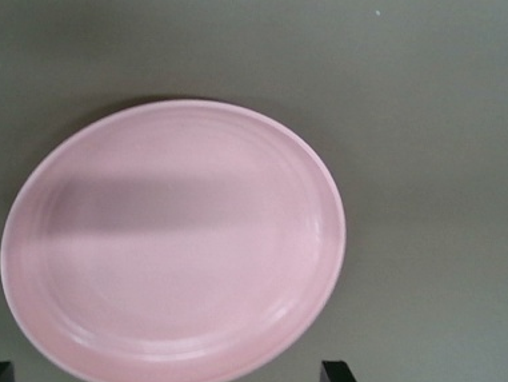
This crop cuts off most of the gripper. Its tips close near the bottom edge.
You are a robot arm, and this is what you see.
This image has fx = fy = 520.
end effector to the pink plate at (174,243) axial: 157 mm
